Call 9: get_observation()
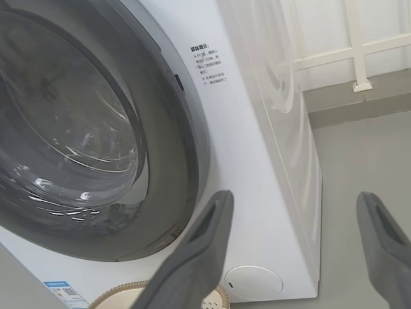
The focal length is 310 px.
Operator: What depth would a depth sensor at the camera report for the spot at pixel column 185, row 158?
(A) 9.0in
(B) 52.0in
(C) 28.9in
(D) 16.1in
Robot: D
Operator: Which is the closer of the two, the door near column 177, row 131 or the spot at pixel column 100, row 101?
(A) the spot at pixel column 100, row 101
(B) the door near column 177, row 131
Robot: B
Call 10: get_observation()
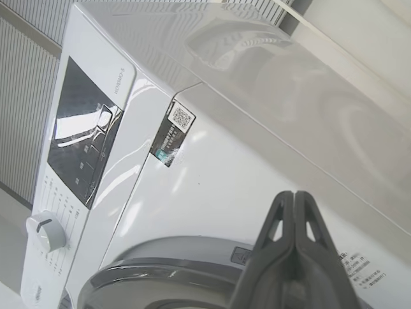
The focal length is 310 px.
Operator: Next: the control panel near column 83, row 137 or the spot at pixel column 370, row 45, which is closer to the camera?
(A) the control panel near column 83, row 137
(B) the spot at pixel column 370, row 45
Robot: A
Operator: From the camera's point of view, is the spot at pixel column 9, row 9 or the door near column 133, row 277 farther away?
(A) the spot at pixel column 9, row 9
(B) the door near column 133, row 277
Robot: A
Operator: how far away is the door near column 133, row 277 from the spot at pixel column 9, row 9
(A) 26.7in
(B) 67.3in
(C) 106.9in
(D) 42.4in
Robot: B
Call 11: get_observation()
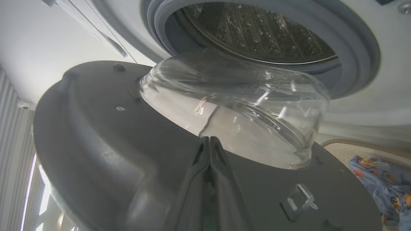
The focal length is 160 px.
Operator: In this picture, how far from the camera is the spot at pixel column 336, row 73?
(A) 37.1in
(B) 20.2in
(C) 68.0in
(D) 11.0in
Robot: D
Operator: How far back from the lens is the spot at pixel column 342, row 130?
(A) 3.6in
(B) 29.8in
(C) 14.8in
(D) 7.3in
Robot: C
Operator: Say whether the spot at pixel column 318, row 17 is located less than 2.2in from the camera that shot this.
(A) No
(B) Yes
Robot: A
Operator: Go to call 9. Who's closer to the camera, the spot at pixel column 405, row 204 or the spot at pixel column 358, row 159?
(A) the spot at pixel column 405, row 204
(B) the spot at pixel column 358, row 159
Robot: A
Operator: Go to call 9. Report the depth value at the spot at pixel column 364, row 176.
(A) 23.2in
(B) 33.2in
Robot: B
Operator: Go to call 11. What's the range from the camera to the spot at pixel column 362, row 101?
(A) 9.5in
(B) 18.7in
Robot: A
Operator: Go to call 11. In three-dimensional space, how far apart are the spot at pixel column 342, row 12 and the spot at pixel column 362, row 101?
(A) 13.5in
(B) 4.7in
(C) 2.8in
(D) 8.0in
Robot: D
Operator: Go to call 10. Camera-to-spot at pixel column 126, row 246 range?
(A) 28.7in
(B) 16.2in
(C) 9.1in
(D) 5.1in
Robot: B
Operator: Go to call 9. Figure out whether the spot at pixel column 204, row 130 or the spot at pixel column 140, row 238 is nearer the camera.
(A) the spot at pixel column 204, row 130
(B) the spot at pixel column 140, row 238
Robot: A
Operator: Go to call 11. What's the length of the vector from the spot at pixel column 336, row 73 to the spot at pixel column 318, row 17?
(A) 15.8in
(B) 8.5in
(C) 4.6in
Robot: B
